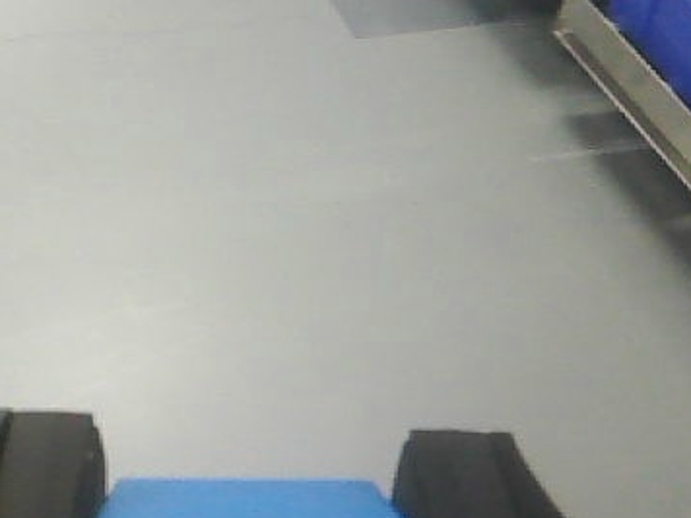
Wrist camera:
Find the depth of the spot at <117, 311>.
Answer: The depth is 128.3 cm.
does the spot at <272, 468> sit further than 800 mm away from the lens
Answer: yes
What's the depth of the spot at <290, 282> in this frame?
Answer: I'd estimate 136.1 cm.
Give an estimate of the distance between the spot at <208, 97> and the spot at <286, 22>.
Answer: About 32.6 cm.
